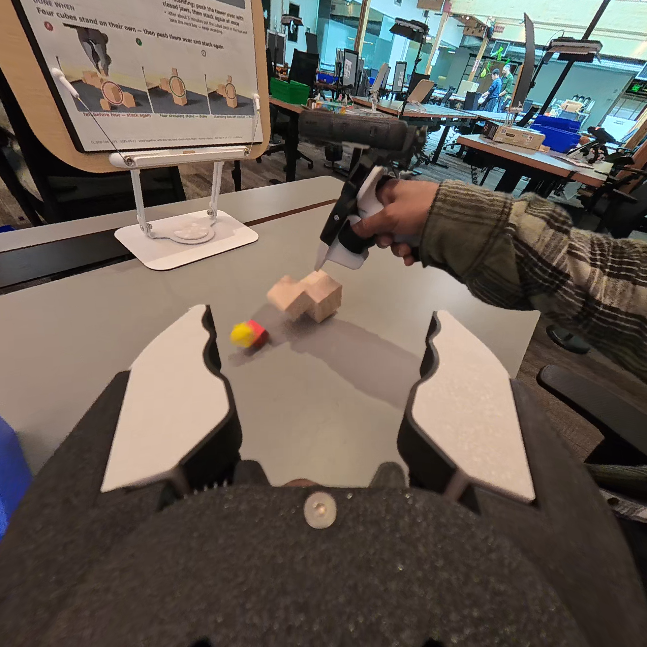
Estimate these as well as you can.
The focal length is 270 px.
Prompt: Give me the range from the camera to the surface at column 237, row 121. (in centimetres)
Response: 45.6 centimetres.

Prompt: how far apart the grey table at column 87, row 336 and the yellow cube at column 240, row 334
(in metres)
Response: 0.191 metres.

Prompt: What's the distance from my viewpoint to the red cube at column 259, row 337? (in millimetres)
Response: 365 millimetres.

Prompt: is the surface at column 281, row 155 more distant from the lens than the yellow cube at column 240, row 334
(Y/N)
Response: Y.

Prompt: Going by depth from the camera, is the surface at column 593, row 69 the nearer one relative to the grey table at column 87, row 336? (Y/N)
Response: N.

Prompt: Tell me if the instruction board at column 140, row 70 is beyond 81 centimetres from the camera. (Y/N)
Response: N.

